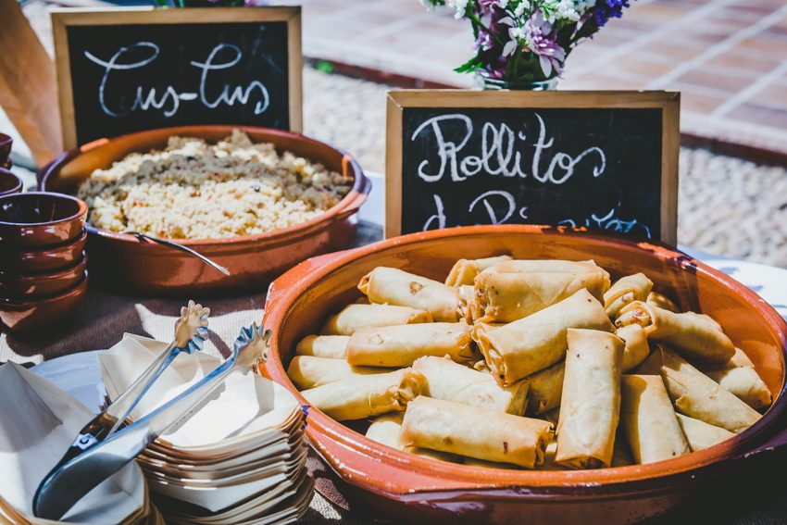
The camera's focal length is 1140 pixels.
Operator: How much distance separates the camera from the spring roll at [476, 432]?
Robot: ~0.852 metres
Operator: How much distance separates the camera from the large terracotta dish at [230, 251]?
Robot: ~1.101 metres
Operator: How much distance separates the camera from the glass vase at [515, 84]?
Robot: ~1.128 metres
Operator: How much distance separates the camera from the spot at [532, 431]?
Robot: ~0.843 metres
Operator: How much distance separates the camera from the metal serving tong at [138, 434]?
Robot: ~0.753 metres
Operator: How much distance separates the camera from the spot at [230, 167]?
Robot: ~1.301 metres
